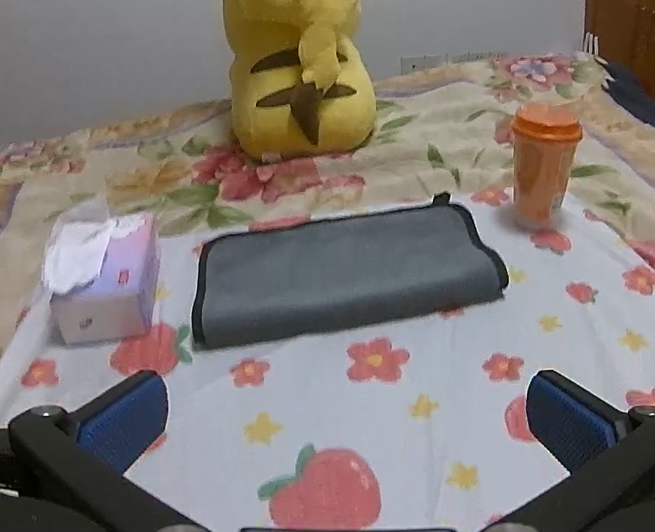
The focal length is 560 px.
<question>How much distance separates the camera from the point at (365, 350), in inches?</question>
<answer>roughly 19.0 in</answer>
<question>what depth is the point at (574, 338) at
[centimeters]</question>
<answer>roughly 46.9 cm</answer>
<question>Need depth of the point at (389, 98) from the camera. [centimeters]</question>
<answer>roughly 106.1 cm</answer>
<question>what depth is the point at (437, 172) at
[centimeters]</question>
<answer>roughly 79.6 cm</answer>
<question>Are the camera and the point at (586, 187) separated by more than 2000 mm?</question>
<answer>no</answer>
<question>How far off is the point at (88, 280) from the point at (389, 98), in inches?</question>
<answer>roughly 29.5 in</answer>
